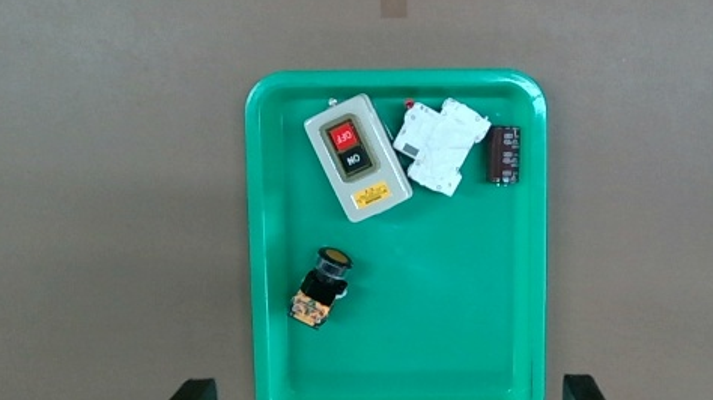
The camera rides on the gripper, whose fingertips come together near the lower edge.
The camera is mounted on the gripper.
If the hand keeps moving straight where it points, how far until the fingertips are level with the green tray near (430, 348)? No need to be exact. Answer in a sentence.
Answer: Moving straight along its axis, the tool tip reaches the level of the green tray near (430, 348) after 38 cm.
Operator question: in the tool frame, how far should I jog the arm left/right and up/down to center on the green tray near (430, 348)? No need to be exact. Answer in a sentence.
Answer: To line the gripper up with the green tray near (430, 348) in its own frame, it should move 1 cm right and 14 cm down.
